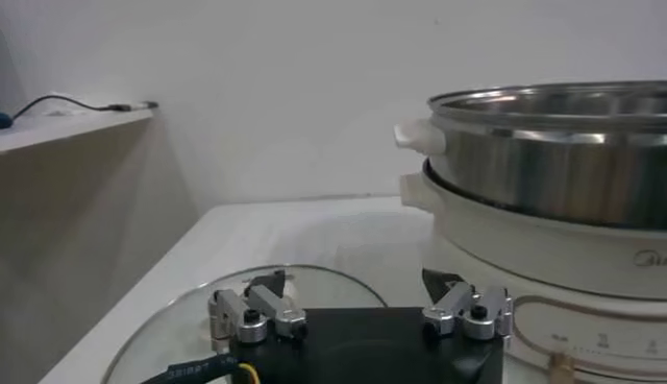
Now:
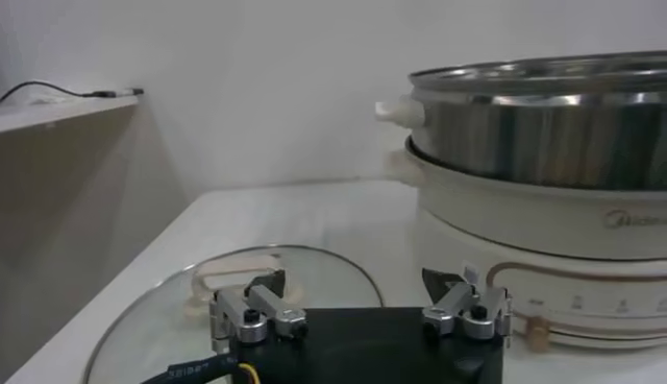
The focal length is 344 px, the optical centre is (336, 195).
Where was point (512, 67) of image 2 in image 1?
[532, 91]
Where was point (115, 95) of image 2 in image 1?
[130, 109]
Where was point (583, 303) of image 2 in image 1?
[610, 341]
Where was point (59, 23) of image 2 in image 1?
[79, 38]
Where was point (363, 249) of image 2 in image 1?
[376, 271]
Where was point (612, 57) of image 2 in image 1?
[632, 85]
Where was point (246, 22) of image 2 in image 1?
[262, 39]
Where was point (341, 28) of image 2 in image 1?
[355, 47]
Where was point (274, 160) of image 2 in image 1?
[285, 175]
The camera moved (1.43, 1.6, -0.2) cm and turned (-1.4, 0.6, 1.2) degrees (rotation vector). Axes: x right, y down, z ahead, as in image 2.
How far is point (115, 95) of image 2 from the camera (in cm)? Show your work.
Match in image 1: (130, 109)
Lens distortion: small
Without the rotation = (130, 109) rotated by (1.4, -0.6, -1.2) degrees = (122, 104)
Shift in y = 104 − 95 = 9 px, too small to triangulate
Estimated depth ≈ 61.9 cm
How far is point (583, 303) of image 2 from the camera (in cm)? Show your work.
Match in image 1: (610, 341)
Lens distortion: small
Without the rotation = (610, 341) rotated by (1.4, -0.6, -1.2) degrees = (604, 324)
Shift in x = 604 − 583 = 21 px
Pixels from centre = 604 − 336 = 268 px
Depth = (focal length × move right − pixels from centre × move ahead) ÷ shift = (344 × 1.43 − 268 × (-0.2)) ÷ 21 = (491.92 − (-53.6)) ÷ 21 = 545.52 ÷ 21 = 26.0 cm
